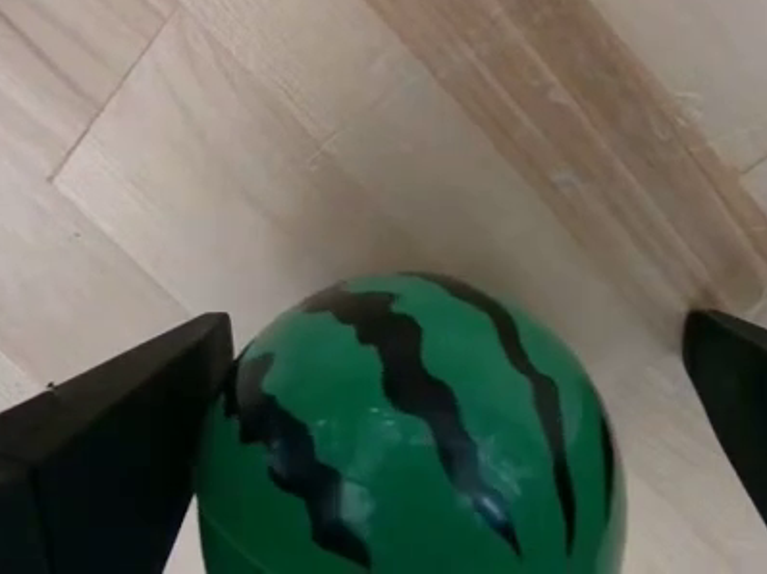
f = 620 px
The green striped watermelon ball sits 2.0 in from the gripper's fingertips.
